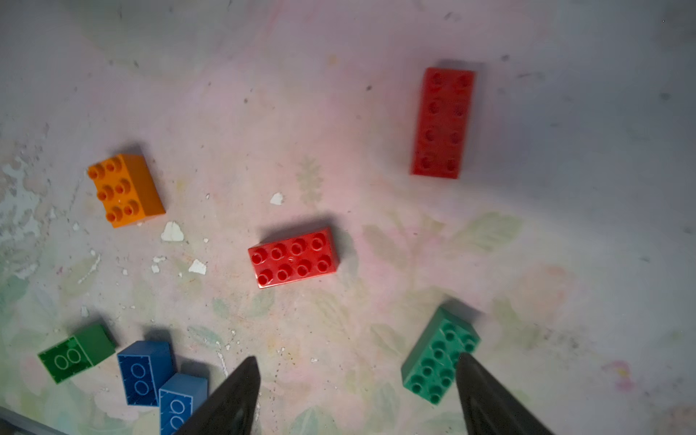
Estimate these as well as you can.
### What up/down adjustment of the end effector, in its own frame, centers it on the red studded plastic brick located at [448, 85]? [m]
Up by 0.093 metres

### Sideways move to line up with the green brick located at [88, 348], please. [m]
Left by 0.238 metres

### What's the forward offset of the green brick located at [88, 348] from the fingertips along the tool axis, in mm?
86 millimetres

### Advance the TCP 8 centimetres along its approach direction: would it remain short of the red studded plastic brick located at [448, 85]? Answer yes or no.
Yes

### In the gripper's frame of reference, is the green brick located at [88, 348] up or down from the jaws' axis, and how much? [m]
Down by 0.101 metres

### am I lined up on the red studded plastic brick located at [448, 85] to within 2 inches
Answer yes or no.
No

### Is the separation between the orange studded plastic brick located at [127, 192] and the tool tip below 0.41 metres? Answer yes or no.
Yes

